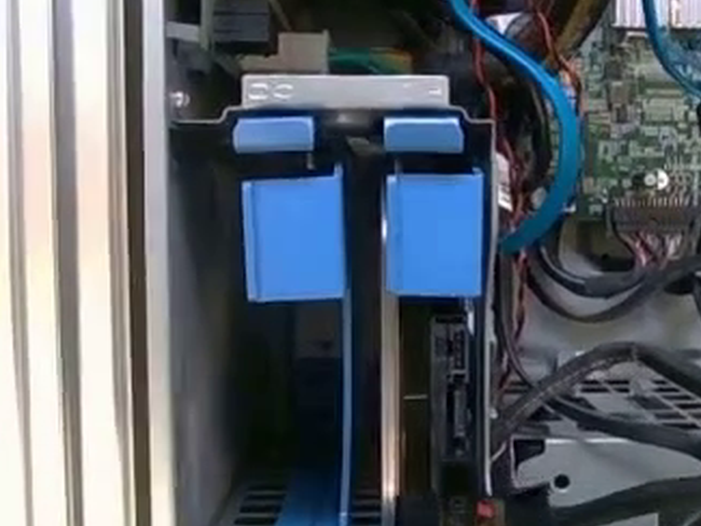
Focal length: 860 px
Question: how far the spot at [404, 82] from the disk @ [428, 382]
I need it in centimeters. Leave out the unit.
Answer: 6.6

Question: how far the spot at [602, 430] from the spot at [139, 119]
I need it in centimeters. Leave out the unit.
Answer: 15.8

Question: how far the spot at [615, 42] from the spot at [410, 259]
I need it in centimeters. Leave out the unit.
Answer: 17.4

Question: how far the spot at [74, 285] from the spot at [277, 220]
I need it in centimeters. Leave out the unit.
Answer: 17.8

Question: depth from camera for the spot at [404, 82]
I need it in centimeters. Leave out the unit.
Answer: 18.2

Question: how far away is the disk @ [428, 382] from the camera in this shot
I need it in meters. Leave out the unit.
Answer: 0.190

